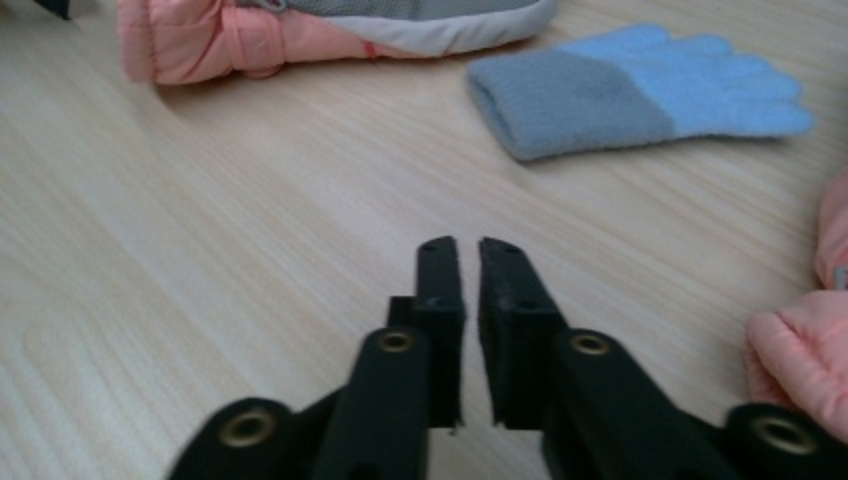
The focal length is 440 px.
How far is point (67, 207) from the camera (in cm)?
16.5
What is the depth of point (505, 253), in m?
0.09
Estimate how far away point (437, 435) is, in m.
0.12
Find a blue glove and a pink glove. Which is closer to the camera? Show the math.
Blue glove: pixel (641, 93), depth: about 17.9 cm
Pink glove: pixel (805, 355), depth: about 11.1 cm
Compare the depths: 11.1 < 17.9
Closer: pink glove
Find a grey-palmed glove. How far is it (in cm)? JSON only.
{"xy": [331, 31], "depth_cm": 18.5}
